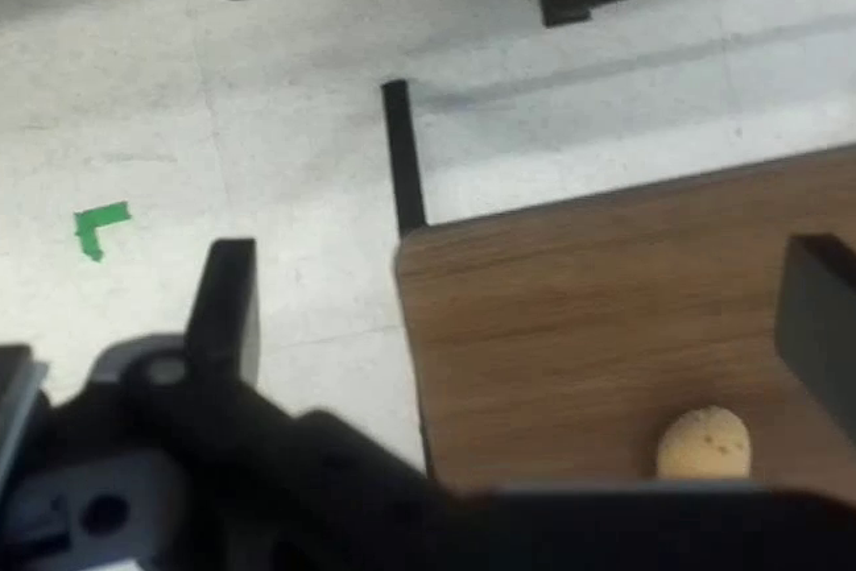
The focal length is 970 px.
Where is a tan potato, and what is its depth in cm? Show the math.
Position in the image: (706, 447)
Opposite edges: (658, 443), (750, 442)
Apparent span = sqrt((750 - 658)^2 + (443 - 442)^2) = 92 px
True span: about 4.1 cm
Depth = focal length * true span / apparent span = 970 * 4.1 / 92 = 43.2 cm
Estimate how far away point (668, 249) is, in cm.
46.2
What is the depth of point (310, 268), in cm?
122.5
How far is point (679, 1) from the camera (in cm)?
114.0
